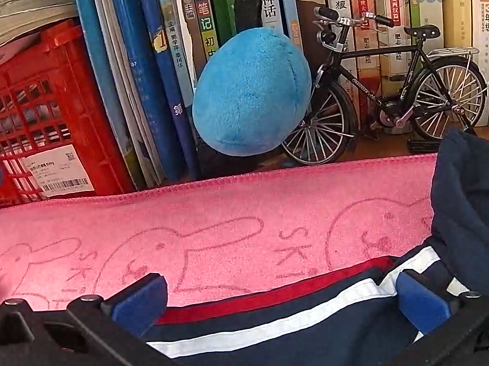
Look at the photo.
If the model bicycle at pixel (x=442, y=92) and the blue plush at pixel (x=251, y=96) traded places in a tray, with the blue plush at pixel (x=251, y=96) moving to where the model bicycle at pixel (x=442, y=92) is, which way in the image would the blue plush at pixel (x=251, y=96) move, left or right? right
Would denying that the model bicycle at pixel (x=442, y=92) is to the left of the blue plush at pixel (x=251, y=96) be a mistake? no
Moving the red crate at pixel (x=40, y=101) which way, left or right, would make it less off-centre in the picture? right
